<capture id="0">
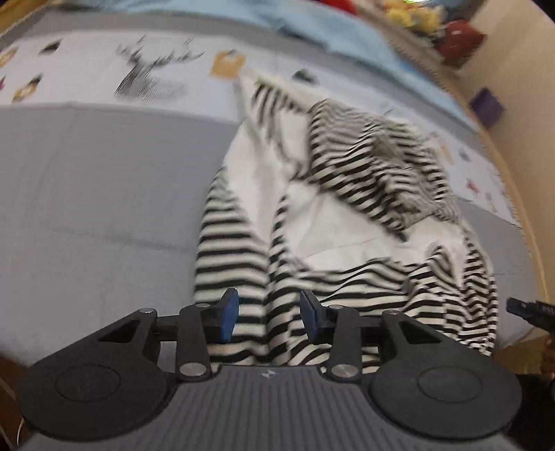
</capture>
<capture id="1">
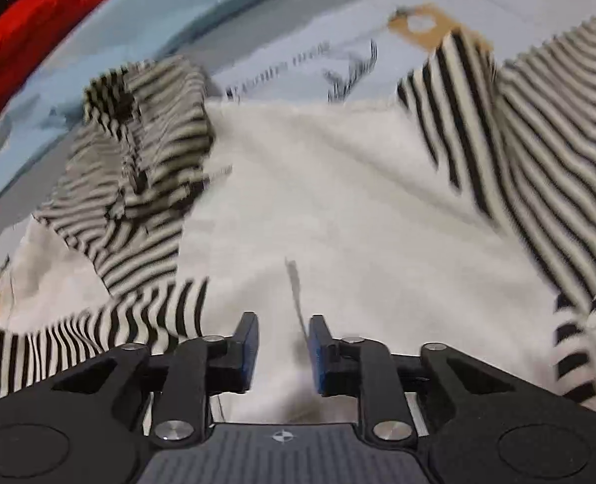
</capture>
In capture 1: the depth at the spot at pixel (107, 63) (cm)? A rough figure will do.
51
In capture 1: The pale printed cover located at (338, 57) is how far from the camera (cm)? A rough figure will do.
33
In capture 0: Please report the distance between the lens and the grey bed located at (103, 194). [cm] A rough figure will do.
25
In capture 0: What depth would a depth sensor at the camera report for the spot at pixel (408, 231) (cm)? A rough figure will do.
37
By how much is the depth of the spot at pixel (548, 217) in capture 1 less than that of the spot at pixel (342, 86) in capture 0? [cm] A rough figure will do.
36
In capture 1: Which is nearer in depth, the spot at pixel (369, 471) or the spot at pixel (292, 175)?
spot at pixel (369, 471)
